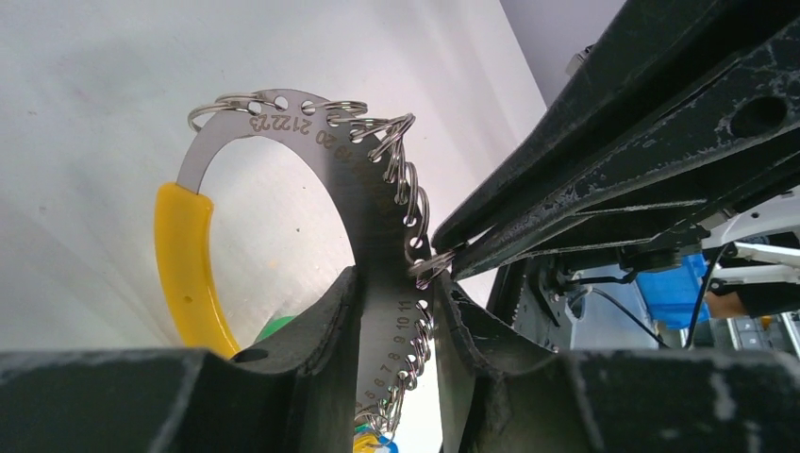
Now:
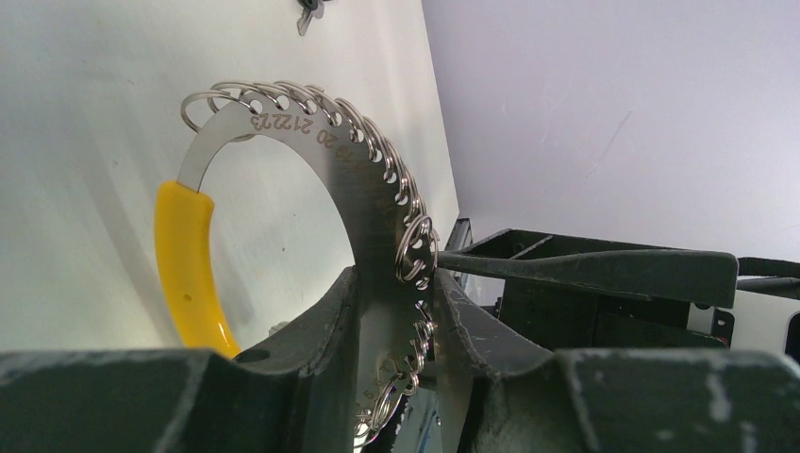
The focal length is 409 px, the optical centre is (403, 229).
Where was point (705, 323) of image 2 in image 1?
out of view
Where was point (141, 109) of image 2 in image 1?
[59, 138]
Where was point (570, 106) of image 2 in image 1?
out of view
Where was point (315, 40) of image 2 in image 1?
out of view
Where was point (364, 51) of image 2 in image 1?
out of view
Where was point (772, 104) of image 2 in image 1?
out of view
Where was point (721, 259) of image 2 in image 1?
out of view
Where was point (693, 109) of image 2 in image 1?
out of view
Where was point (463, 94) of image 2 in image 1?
out of view
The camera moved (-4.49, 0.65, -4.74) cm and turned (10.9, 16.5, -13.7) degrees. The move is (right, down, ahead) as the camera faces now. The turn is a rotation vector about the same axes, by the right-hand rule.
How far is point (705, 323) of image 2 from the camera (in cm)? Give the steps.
In image 1: out of view, so can't triangulate
Estimated depth ~ 17.1 cm
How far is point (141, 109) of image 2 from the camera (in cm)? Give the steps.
In image 1: (59, 138)
Lens distortion: small
Without the rotation = (59, 138) rotated by (-10.9, -16.5, 13.7) degrees = (-146, 81)
Parallax in x = -146 - 141 = -287 px
Pixels from centre = -146 - 403 = -549 px
Depth = (focal length * move right - pixels from centre * move ahead) / parallax = (409 * (-4.49) - (-549) * (-4.74)) / (-287) = (-1836.41 - 2602.26) / (-287) = -4438.67 / (-287) = 15.5 cm
